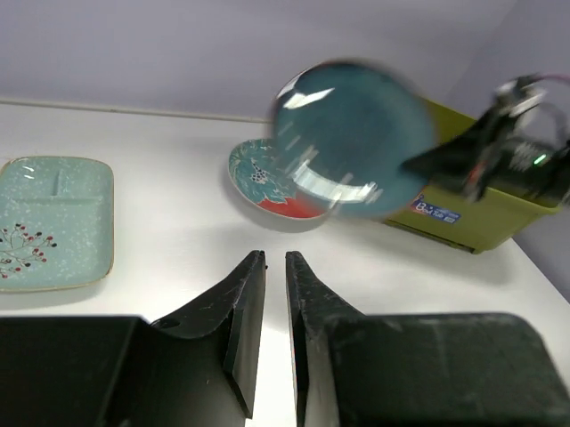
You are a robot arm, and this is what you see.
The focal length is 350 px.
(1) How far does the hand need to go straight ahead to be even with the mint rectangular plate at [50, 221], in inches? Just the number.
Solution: 7.6
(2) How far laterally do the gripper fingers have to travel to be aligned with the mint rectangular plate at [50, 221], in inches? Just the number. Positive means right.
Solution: -11.7
